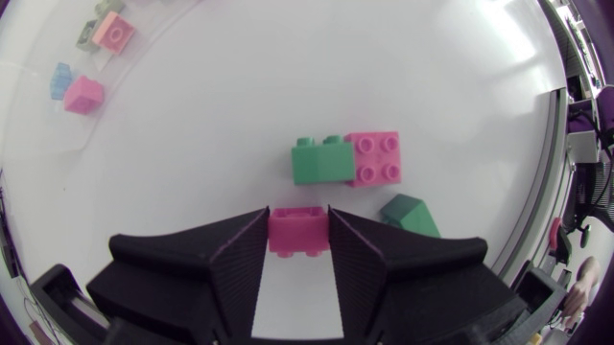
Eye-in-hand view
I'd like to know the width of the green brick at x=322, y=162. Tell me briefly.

Maybe 18 mm.

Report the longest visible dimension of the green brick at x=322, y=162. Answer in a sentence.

I'd guess 31 mm.

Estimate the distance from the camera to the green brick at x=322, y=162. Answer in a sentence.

The depth is 107 mm.

